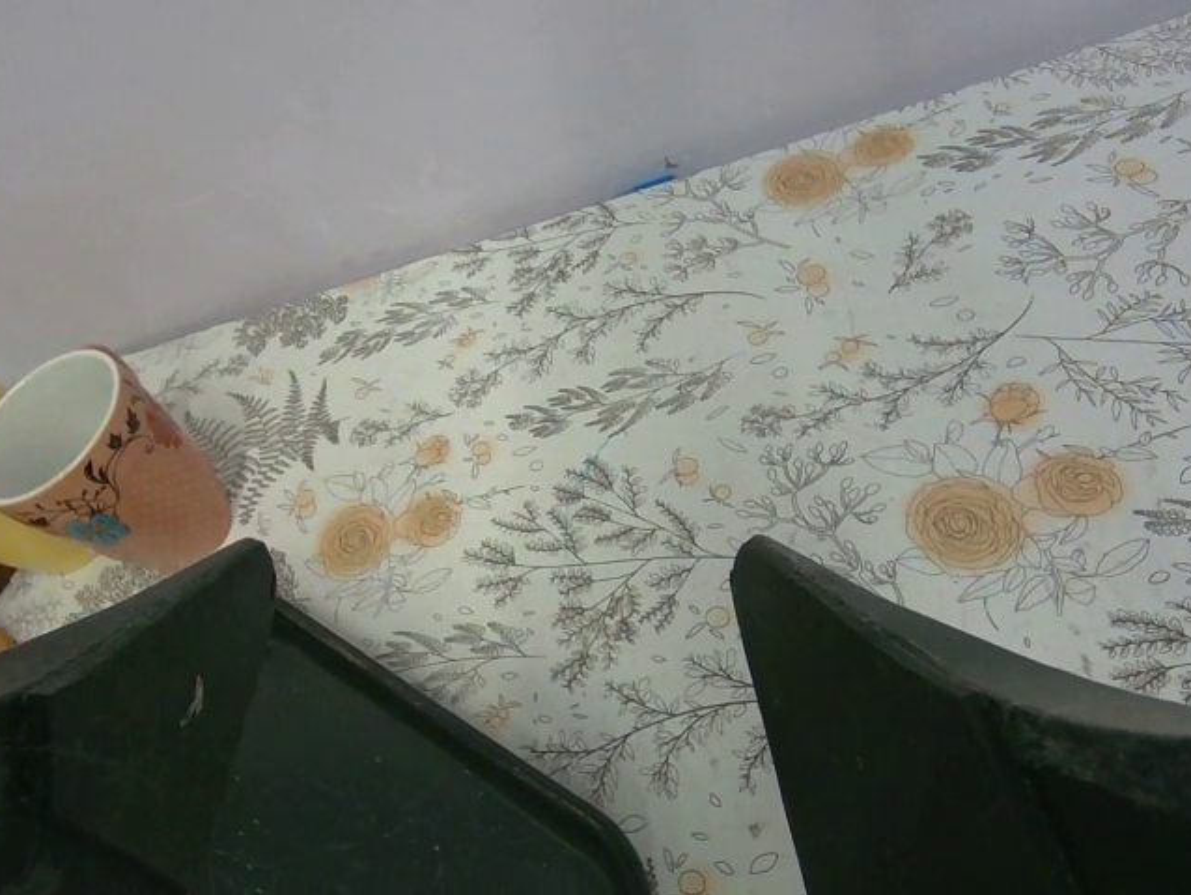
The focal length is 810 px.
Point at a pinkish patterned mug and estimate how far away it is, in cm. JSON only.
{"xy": [88, 466], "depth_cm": 33.6}
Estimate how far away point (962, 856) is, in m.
0.075
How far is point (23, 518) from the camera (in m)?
0.344
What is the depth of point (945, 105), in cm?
40.4
